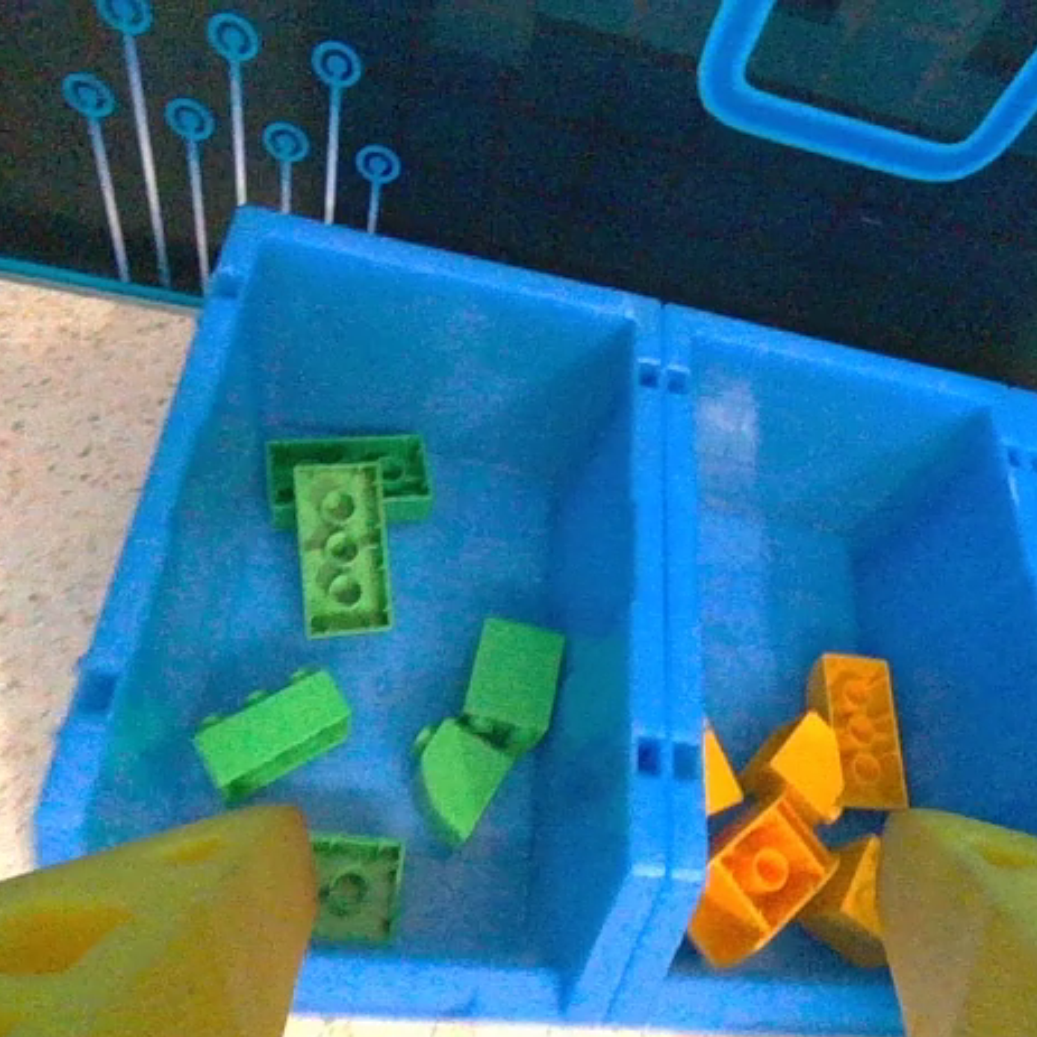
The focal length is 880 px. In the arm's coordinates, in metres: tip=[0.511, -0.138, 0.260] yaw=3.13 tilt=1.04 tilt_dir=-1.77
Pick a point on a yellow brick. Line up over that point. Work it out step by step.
Yellow brick: at (796, 762)
Where the gripper would land: (392, 975)
Error right in the picture ≈ 0.147 m
Error up in the picture ≈ 0.081 m
Picture right, in the arm's axes = (cos(yaw), sin(yaw)) = (cos(3.13), sin(3.13)) = (-1.000, 0.012)
Picture up, in the arm's axes = (-sin(yaw), cos(yaw)) = (-0.012, -1.000)
Move = error right × picture right + error up × picture up = 0.147 × (-1.000, 0.012) + 0.081 × (-0.012, -1.000) = (-0.148, -0.079) m
Target = tip + move = (0.511, -0.138) + (-0.148, -0.079) = (0.363, -0.217) m
Distance to move = √((-0.148)² + (-0.079)²) = 0.168 m
Lined up already (within 0.02 m)? 0.168 ≥ 0.02, so no
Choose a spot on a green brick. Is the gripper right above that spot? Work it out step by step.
Green brick: at (339, 498)
Where the gripper would land: (392, 975)
Error right in the picture ≈ -0.038 m
Error up in the picture ≈ 0.166 m
Picture right, in the arm's axes = (cos(yaw), sin(yaw)) = (cos(3.13), sin(3.13)) = (-1.000, 0.012)
Picture up, in the arm's axes = (-sin(yaw), cos(yaw)) = (-0.012, -1.000)
Move = error right × picture right + error up × picture up = -0.038 × (-1.000, 0.012) + 0.166 × (-0.012, -1.000) = (0.036, -0.166) m
Target = tip + move = (0.511, -0.138) + (0.036, -0.166) = (0.547, -0.304) m
Distance to move = √(0.036² + (-0.166)²) = 0.170 m
Lined up (within 0.02 m)? 0.170 ≥ 0.02, so no
